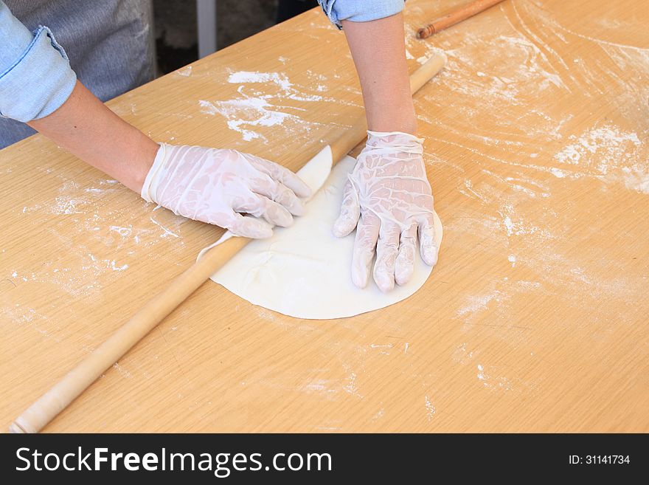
How far is the white latex glove at column 226, row 189 from me, looking through this camera?
Answer:
The white latex glove at column 226, row 189 sits about 97.5 cm away.
depth from camera for the flattened dough at column 311, row 258
Answer:
It's 97.7 cm away.
Which one is deeper in the image, the long wooden rolling pin at column 171, row 297 or point column 64, row 16?
Answer:
Point column 64, row 16, by depth.
From this vantage point, how far off is point column 574, row 322?
Answer:
About 92.0 cm from the camera.
